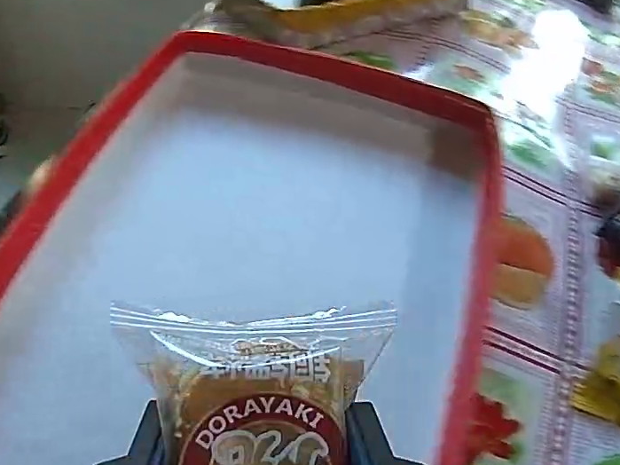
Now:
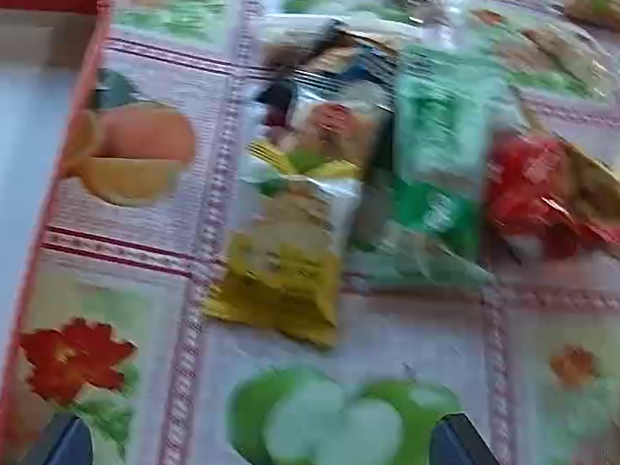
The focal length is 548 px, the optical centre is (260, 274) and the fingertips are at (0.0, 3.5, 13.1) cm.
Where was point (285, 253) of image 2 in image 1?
out of view
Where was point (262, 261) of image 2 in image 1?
out of view
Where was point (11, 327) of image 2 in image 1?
[446, 394]
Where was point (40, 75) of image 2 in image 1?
[426, 173]
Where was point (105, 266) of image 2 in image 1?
[499, 354]
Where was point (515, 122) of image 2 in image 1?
out of view
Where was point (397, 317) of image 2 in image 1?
out of view
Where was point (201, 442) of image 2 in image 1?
out of view
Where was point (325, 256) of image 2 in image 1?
out of view
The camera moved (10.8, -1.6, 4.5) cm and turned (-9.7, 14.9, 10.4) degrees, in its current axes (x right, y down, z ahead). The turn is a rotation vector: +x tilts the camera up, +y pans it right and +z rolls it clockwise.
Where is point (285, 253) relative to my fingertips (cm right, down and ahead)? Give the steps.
Same point in image 1: out of view, so can't triangulate
Depth by eye ≈ 20.1 cm
Right of the camera = (x − centre x) × depth / focal length = (285 − 260) × 20.1 / 548 = 0.9 cm
Down from the camera = (y − centre y) × depth / focal length = (253 − 274) × 20.1 / 548 = -0.8 cm
From the fingertips = (right, down, depth) − fingertips = (0.9, -0.8, 20.1) − (0.0, 3.5, 13.1) = (0.9, -4.3, 7.0) cm
Between the fingers? no
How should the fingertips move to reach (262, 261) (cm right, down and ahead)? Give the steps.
Same point in image 1: out of view, so can't triangulate
Depth by eye ≈ 20.2 cm
Right of the camera = (x − centre x) × depth / focal length = (262 − 260) × 20.2 / 548 = 0.1 cm
Down from the camera = (y − centre y) × depth / focal length = (261 − 274) × 20.2 / 548 = -0.5 cm
From the fingertips = (right, down, depth) − fingertips = (0.1, -0.5, 20.2) − (0.0, 3.5, 13.1) = (0.1, -4.0, 7.1) cm
Between the fingers? no
